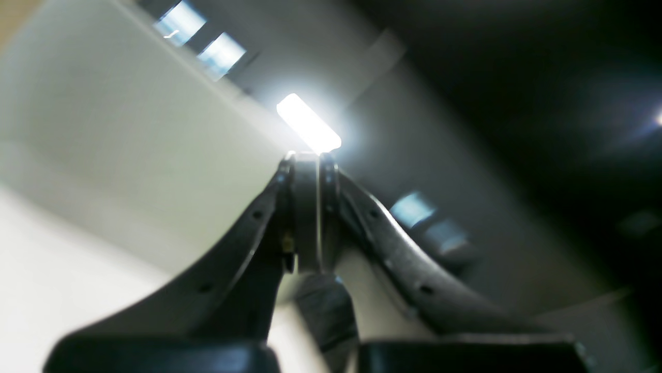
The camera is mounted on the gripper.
**The surface at [237, 206] is how far from the surface at [217, 84]? (in cm)**
23.6 cm

**Let me know whether the surface at [237, 206] is farther from the camera than 120 cm. (Y/N)**
N

**Tell me how far into the scene the surface at [209, 80] sits, measured from the camera. (in cm)**
52.4 cm

